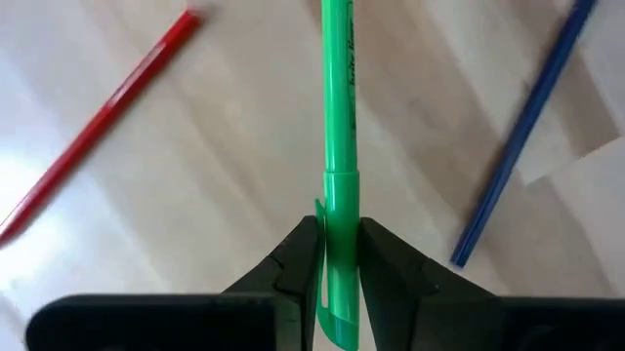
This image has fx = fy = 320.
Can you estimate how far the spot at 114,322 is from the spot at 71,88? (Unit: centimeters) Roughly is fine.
16 centimetres

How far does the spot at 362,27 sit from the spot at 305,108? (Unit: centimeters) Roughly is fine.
4 centimetres

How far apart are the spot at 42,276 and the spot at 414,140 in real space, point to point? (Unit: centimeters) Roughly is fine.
21 centimetres

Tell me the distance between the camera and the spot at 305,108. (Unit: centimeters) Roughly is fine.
15 centimetres

